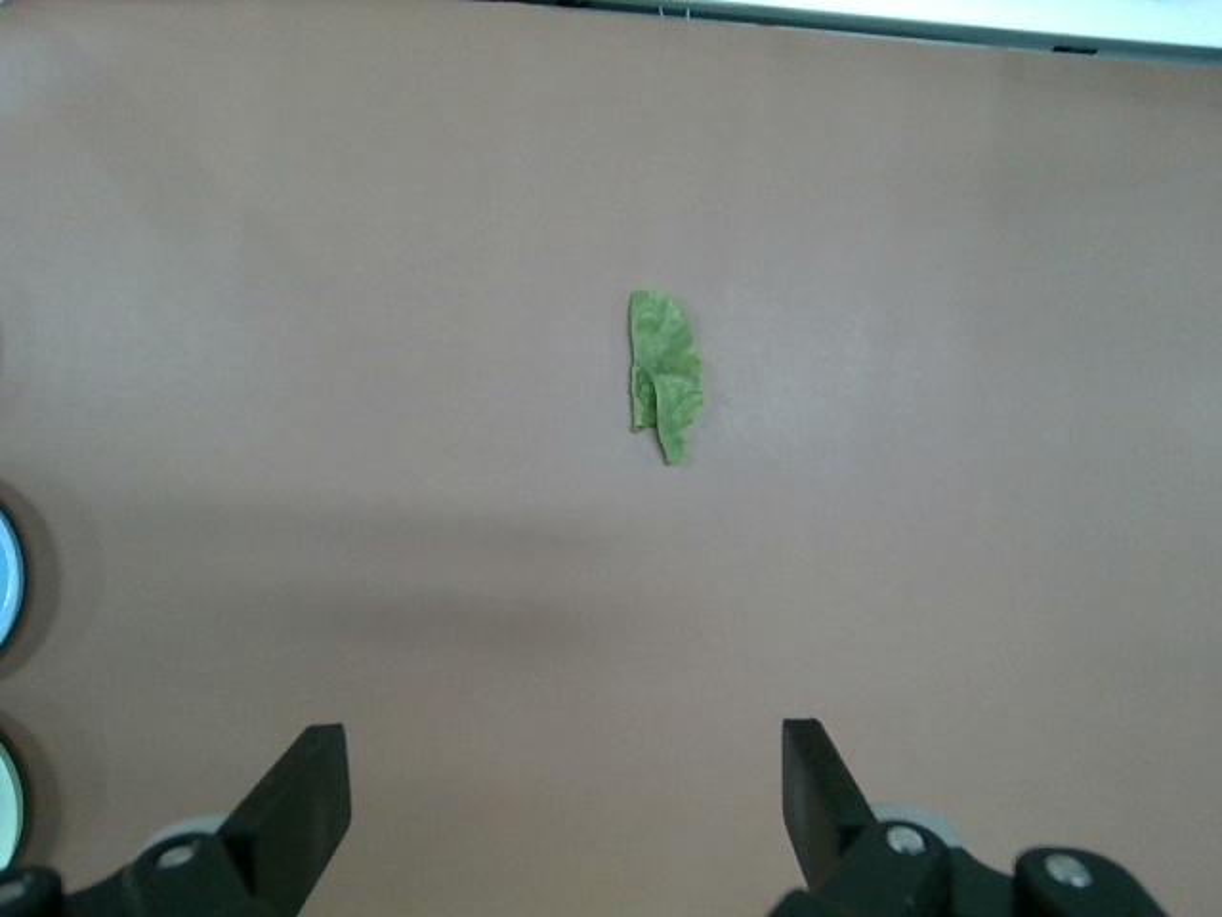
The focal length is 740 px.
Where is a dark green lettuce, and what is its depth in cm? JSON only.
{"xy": [665, 377], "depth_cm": 60.7}
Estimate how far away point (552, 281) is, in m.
0.621
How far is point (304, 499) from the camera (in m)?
0.629
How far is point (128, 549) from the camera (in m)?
0.632
